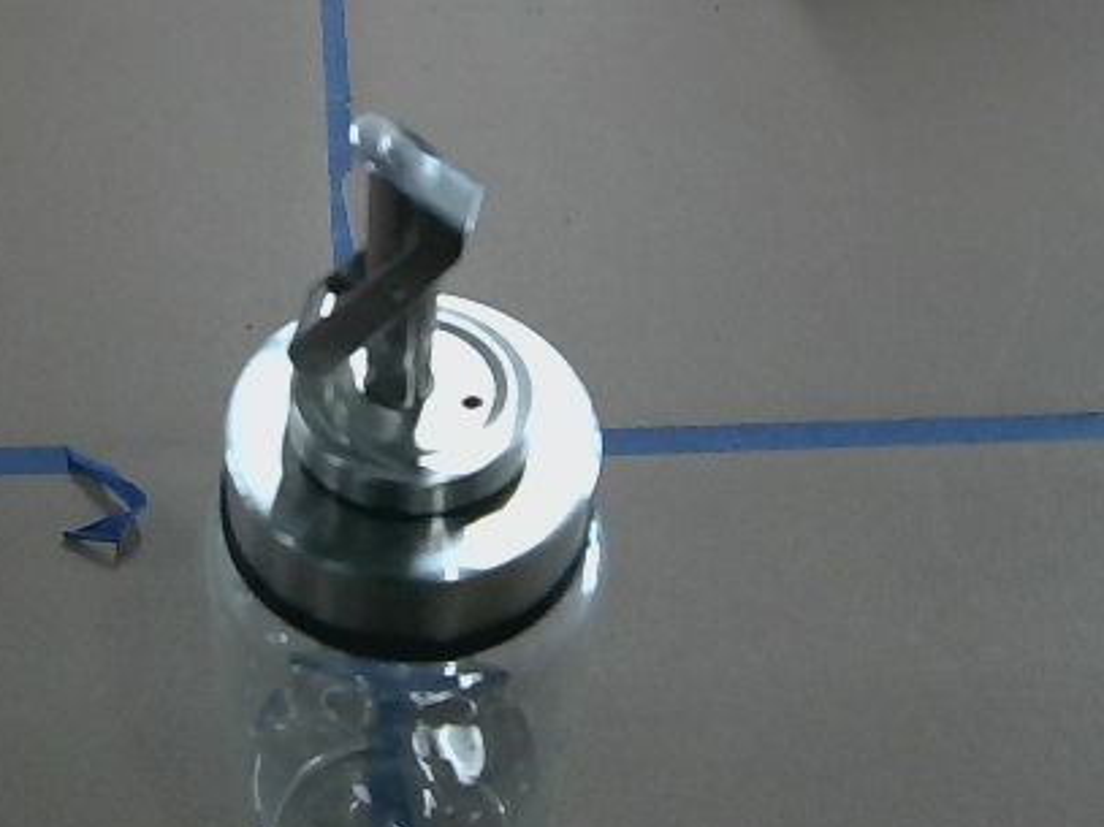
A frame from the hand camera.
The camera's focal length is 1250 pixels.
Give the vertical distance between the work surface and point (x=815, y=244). About 0.0 inches.
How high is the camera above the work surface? About 11.7 inches.
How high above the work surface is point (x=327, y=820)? About 3.8 inches.
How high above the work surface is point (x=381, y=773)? About 4.4 inches.
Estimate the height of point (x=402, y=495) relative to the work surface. About 6.6 inches.
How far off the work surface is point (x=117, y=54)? About 0.0 inches.
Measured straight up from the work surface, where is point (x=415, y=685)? About 5.4 inches.
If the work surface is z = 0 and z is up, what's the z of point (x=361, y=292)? About 7.5 inches.
